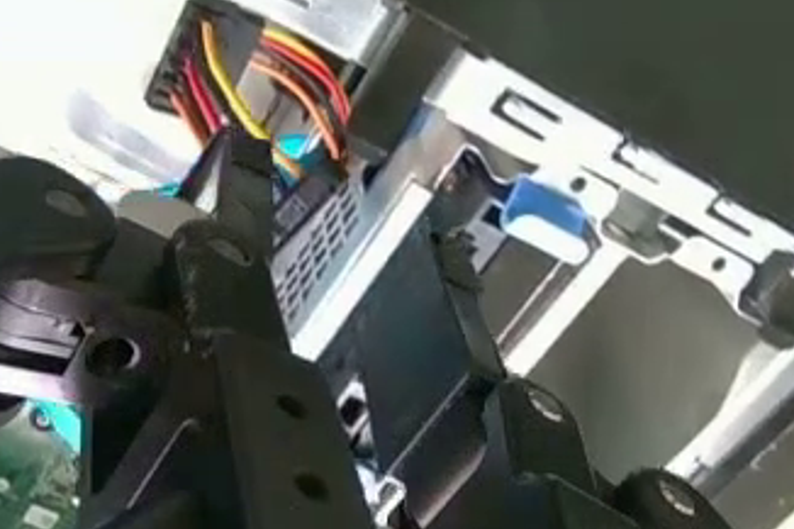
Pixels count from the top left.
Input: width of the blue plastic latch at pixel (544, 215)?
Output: 11 millimeters.
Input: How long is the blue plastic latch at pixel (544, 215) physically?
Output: 17 millimeters.
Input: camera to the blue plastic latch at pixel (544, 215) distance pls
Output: 180 millimeters.
